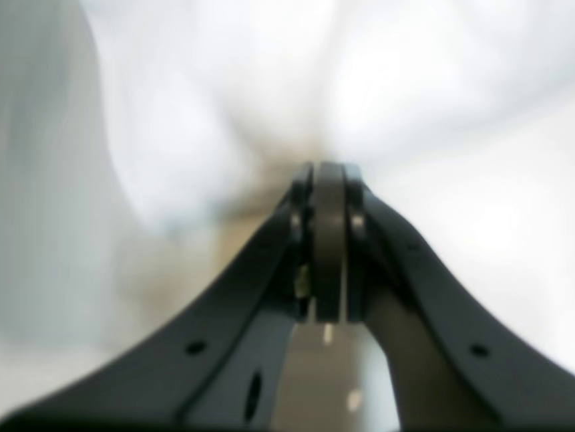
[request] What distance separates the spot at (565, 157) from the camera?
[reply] approximately 13.2 cm
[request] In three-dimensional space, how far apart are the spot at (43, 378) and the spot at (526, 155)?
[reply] approximately 27.6 cm
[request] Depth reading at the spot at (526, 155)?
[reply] approximately 13.8 cm
